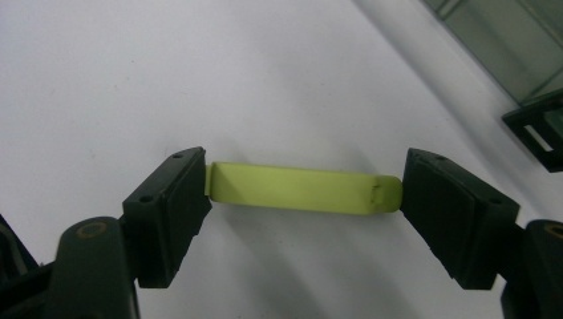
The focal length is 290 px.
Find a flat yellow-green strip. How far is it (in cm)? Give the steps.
Pixel: (302, 190)
Edge pixels: (207, 181), (401, 197)
Size in the image = sqrt((401 - 207)^2 + (197 - 181)^2) = 195 px
Real size ≈ 6.2 cm
Distance = focal length * real size / size in the image = 290 * 6.2 / 195 = 9.2 cm
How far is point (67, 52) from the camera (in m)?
0.122
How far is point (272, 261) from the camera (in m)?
0.115
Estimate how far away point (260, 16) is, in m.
0.121
